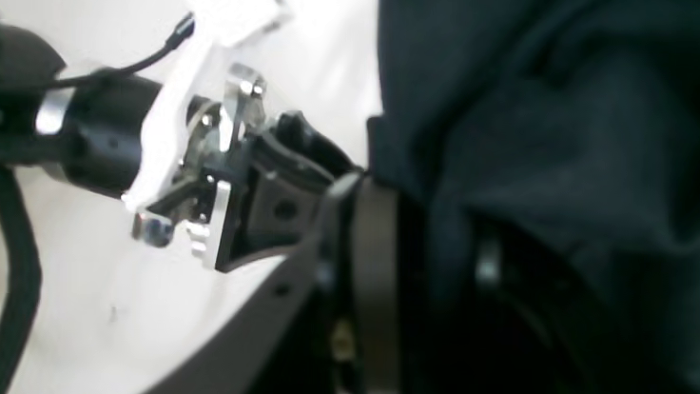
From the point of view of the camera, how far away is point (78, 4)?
531 mm

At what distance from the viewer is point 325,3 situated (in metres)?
0.371

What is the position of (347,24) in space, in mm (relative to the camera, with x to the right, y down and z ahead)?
(0, -112, 353)

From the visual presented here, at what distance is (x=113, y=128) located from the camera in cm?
23.3

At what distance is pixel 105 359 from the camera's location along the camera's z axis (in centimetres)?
34.2

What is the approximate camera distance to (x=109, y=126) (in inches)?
9.20

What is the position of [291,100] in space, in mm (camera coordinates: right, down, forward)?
(-36, -61, 352)

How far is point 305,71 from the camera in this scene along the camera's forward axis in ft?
1.164

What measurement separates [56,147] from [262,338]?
20.0 cm

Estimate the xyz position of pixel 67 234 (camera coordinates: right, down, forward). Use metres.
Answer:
(-0.200, 0.028, 0.406)

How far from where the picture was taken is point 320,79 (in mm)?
346

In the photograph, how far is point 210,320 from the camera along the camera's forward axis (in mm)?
312

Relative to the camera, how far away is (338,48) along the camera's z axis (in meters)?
0.349
